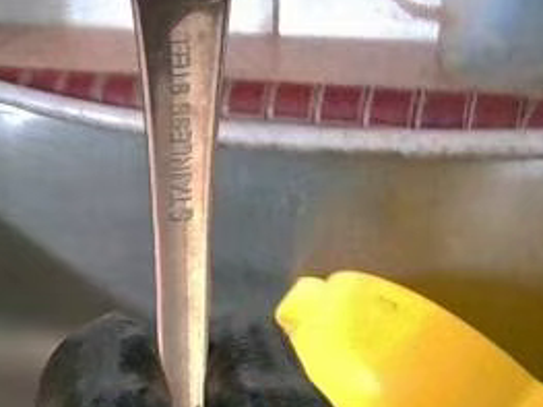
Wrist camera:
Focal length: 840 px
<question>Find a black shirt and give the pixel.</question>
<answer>No black shirt in view.</answer>
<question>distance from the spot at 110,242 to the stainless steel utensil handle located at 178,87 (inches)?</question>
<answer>Roughly 11.6 inches.</answer>
